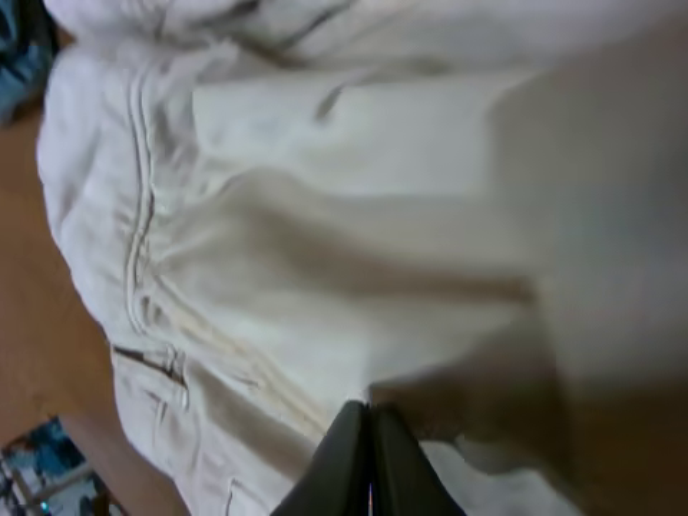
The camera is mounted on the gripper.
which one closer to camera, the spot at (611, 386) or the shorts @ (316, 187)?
It's the spot at (611, 386).
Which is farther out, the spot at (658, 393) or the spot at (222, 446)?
The spot at (222, 446) lies farther out.
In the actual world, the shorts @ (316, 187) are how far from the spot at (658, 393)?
Roughly 8.2 cm in a straight line.
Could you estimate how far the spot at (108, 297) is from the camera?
Depth: 17.4 cm.
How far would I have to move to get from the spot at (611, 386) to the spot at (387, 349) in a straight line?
It comes to 4.3 cm.
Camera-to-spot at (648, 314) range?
Maybe 7.6 cm.
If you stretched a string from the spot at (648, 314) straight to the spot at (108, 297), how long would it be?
Around 16.9 cm, point to point.
